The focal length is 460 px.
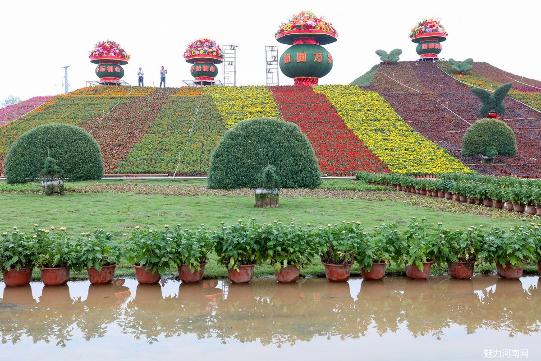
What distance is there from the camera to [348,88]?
34.3 m

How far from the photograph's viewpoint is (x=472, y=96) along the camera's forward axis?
102 feet

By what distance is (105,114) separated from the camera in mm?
28484

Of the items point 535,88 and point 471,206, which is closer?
point 471,206

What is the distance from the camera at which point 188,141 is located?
2383cm

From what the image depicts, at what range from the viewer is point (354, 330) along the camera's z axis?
4191mm

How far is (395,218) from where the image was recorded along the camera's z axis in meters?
10.0

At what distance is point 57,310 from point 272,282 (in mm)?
2440

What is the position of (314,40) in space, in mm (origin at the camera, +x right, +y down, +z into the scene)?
(3510, -11256, 37062)

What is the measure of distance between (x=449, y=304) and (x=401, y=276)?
108 cm

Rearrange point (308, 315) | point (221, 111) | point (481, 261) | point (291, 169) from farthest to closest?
1. point (221, 111)
2. point (291, 169)
3. point (481, 261)
4. point (308, 315)

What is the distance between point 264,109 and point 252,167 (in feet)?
57.7

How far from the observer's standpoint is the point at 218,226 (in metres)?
8.74

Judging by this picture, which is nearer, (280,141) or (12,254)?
(12,254)

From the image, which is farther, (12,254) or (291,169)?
(291,169)

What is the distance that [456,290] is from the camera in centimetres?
539

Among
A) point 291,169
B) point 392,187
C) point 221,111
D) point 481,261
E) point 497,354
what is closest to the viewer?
point 497,354

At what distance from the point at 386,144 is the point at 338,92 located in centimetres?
1048

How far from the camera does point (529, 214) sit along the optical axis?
10656mm

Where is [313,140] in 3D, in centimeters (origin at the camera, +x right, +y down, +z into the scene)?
(226, -211, 2406)

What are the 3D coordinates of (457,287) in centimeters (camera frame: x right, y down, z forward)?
(225, 128, 552)

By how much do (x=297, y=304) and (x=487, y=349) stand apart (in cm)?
187

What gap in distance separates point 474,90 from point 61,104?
26.1m
